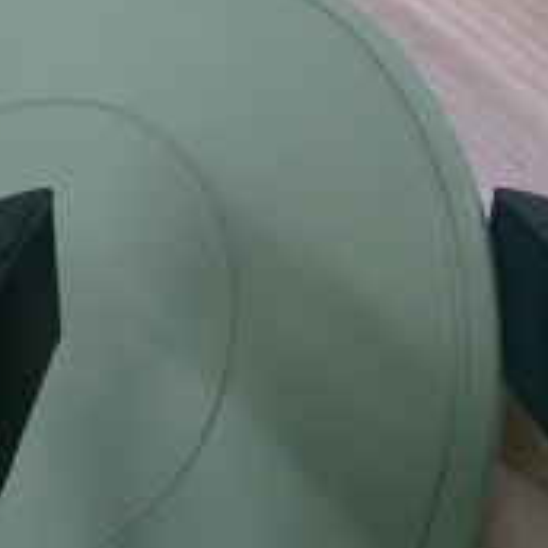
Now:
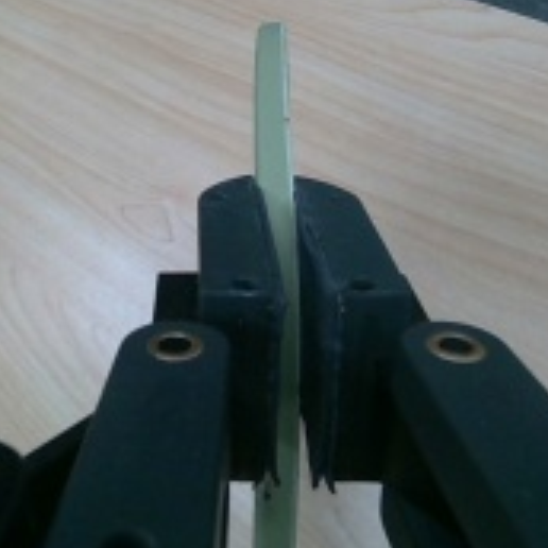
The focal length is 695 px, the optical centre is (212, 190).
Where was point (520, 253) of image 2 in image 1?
out of view
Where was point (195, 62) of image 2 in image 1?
out of view
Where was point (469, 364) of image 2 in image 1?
on the gripper
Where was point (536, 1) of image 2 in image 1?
out of view
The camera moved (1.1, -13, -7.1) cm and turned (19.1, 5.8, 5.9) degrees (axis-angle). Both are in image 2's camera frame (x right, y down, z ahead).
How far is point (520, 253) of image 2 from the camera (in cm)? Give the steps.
Match in image 1: out of view, so can't triangulate
Estimated depth ≈ 26.8 cm
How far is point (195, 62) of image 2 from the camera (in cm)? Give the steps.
Match in image 1: out of view, so can't triangulate
Estimated depth ≈ 36.0 cm
